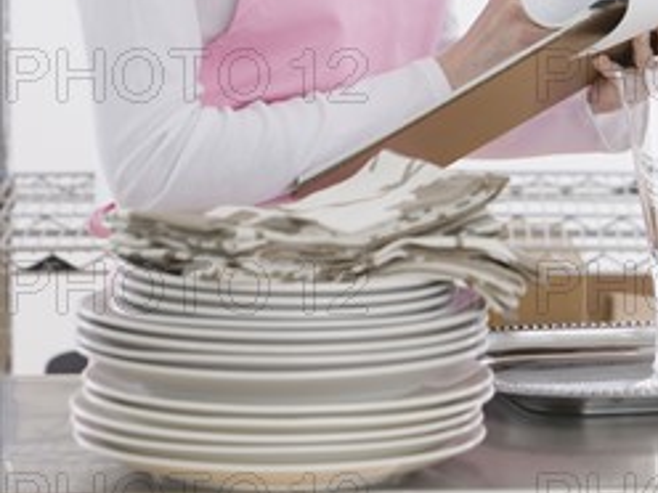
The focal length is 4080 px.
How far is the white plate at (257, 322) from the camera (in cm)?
239.3
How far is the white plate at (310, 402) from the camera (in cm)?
240.4
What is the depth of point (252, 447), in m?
2.386
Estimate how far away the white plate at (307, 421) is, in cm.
238.8
